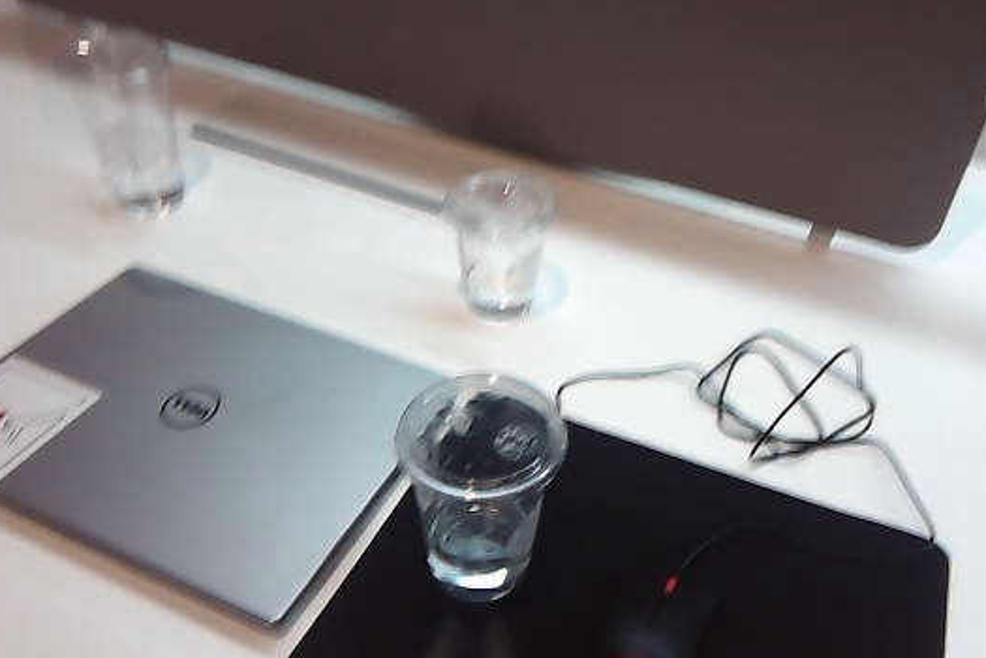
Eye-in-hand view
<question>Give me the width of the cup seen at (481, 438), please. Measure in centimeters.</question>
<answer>Approx. 8.6 cm.</answer>
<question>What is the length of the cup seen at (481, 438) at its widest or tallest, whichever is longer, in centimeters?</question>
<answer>Approx. 13.2 cm.</answer>
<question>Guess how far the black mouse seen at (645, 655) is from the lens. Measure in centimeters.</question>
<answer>Approx. 48.4 cm.</answer>
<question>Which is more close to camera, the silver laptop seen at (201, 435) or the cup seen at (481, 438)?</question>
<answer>The cup.</answer>
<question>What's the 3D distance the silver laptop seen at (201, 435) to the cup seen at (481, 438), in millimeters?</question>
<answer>Approx. 247 mm.</answer>
